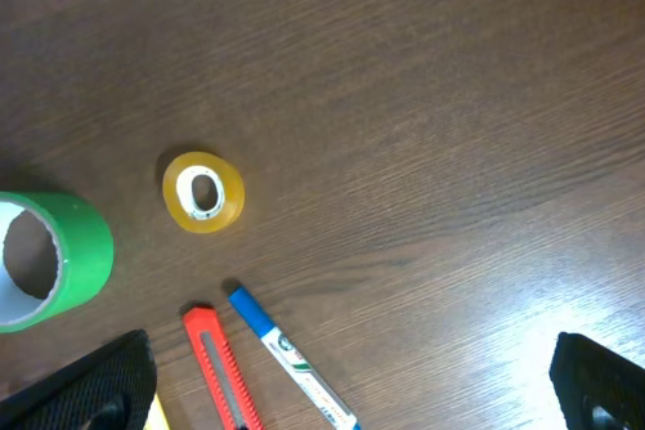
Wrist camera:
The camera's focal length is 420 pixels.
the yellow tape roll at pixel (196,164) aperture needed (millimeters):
55
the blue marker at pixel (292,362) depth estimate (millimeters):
301
